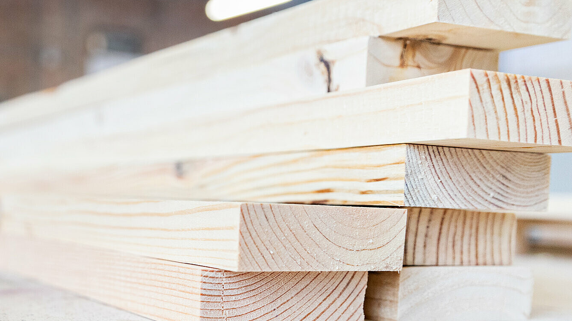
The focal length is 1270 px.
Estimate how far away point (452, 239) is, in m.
0.847
